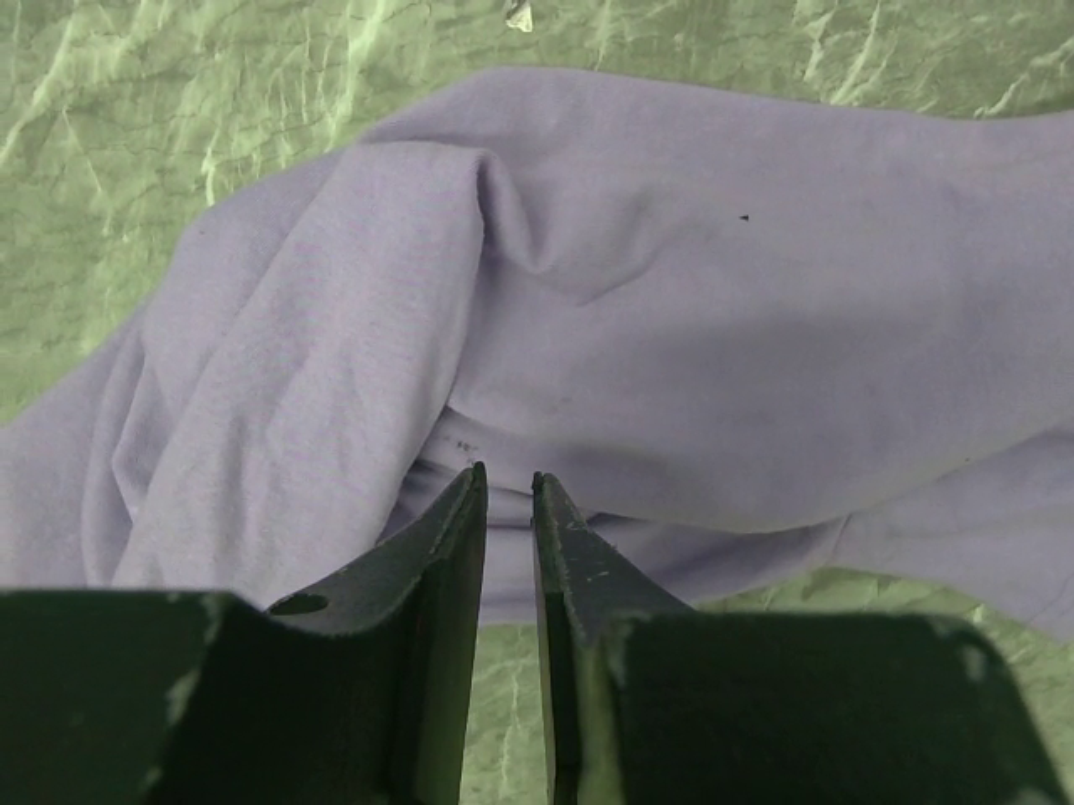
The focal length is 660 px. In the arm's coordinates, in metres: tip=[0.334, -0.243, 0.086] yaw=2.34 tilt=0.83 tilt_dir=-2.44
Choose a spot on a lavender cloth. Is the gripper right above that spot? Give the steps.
Lavender cloth: pixel (774, 326)
Going straight down, the gripper lands at: (504, 456)
Gap right in the image ~ 0.081 m
Gap up in the image ~ 0.040 m
Image right, in the arm's axes = (cos(yaw), sin(yaw)) = (cos(2.34), sin(2.34)) = (-0.696, 0.718)
Image up, in the arm's axes = (-sin(yaw), cos(yaw)) = (-0.718, -0.696)
Move = gap right * image right + gap up * image up = 0.081 * (-0.696, 0.718) + 0.040 * (-0.718, -0.696) = (-0.085, 0.030) m
New position = tip + move = (0.334, -0.243) + (-0.085, 0.030) = (0.249, -0.213) m
Distance to move = sqrt((-0.085)**2 + 0.030**2) = 0.090 m
Lined up (within 0.02 m)? 0.090 >= 0.02, so no
